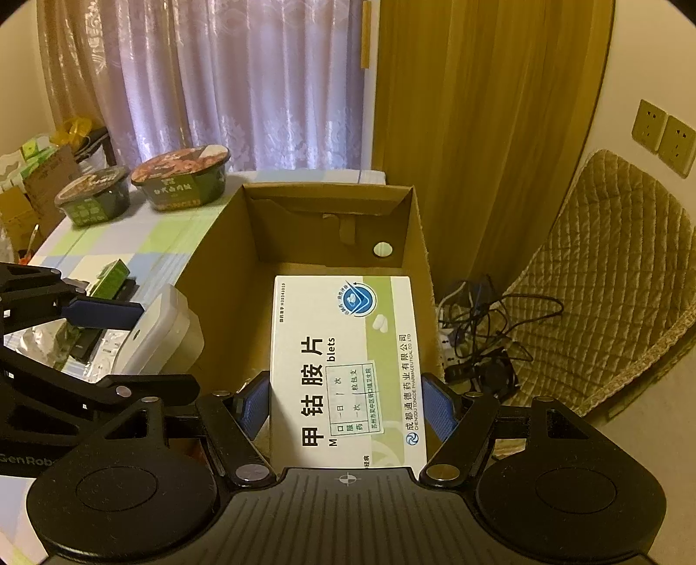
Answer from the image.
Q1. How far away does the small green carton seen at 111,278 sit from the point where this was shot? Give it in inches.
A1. around 15.1in

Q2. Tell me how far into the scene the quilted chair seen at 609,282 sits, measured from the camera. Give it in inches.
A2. around 17.2in

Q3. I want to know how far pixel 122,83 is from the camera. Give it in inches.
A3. around 40.9in

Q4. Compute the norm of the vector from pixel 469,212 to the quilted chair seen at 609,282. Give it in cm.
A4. around 37.3cm

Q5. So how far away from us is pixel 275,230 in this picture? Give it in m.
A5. around 0.412m

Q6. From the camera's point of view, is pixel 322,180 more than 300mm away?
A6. yes

